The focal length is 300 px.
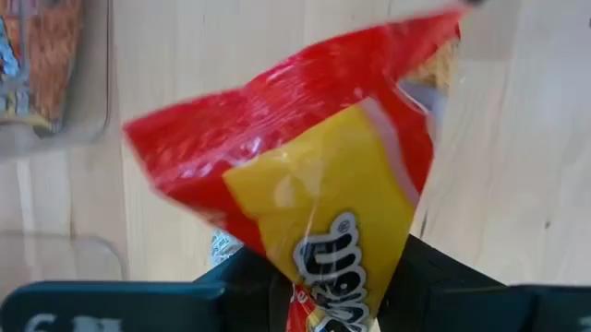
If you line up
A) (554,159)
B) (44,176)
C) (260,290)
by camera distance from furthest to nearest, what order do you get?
(44,176), (554,159), (260,290)

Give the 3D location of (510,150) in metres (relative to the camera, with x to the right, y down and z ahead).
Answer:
(0.151, -0.013, 0.210)

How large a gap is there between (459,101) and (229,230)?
0.663 feet

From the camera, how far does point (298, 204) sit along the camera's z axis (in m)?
0.062

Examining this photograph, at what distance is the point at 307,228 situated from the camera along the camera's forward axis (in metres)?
0.064

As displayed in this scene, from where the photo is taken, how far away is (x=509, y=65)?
201mm

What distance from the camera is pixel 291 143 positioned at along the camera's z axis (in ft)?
0.200

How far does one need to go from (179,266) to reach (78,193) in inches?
4.05

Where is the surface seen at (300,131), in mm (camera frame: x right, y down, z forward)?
(1, -8, 62)

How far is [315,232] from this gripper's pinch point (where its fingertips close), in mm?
46

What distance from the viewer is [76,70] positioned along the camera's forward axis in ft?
0.746

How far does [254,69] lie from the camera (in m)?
0.216

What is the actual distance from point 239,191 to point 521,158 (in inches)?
8.96

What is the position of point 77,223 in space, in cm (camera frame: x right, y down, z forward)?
(-18.6, 4.6, 24.9)

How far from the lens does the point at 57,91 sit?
0.698 ft

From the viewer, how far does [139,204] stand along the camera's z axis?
24.1 centimetres

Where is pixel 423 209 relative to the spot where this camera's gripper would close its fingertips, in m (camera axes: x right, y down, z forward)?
(0.084, 0.012, 0.113)

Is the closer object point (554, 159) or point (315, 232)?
point (315, 232)

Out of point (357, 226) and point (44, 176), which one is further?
point (44, 176)

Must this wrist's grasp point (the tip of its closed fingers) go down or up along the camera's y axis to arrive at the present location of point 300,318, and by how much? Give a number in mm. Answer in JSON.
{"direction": "down", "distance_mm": 23}

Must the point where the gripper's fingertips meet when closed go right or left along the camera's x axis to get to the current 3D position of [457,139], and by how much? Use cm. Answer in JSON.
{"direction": "right", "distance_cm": 10.4}

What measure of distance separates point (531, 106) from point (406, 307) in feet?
0.681

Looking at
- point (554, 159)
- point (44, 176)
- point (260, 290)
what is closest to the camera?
point (260, 290)

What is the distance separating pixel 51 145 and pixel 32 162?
24 millimetres

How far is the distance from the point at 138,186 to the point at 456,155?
245mm

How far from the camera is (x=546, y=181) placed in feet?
0.694

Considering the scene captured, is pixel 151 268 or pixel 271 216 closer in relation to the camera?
pixel 271 216
